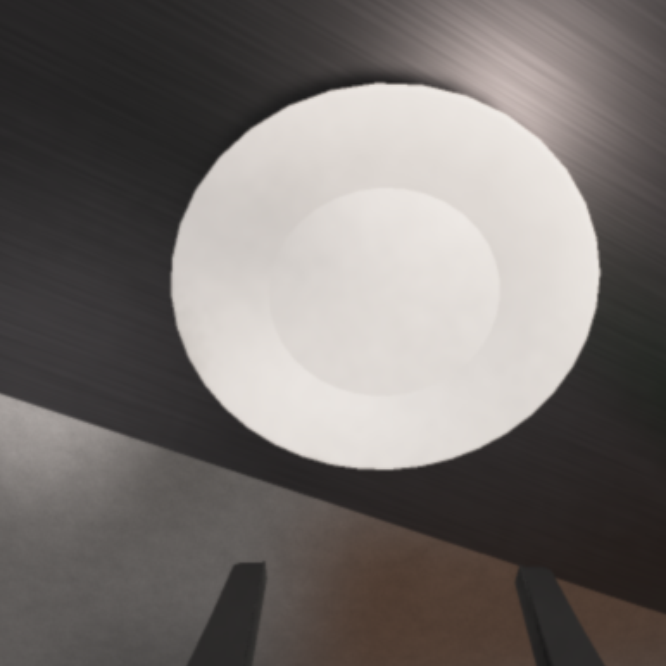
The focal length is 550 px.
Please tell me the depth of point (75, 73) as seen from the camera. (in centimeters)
25.4 centimeters
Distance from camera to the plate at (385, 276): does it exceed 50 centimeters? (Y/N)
N
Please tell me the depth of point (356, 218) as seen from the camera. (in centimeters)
27.5 centimeters
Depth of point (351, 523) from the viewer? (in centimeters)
143.5 centimeters
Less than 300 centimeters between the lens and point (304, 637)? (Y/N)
Y
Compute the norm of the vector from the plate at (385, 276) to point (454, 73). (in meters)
0.099 meters
